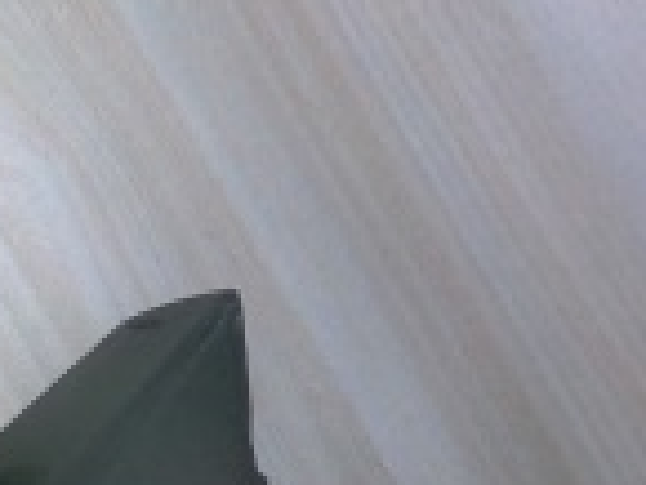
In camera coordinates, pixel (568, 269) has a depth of sixteen centimetres.
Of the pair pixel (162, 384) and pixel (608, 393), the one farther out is pixel (608, 393).
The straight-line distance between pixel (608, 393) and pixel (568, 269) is two centimetres.
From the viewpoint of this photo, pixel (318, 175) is seventeen centimetres away.
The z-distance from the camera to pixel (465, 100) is sixteen centimetres.
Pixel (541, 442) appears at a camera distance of sixteen centimetres.
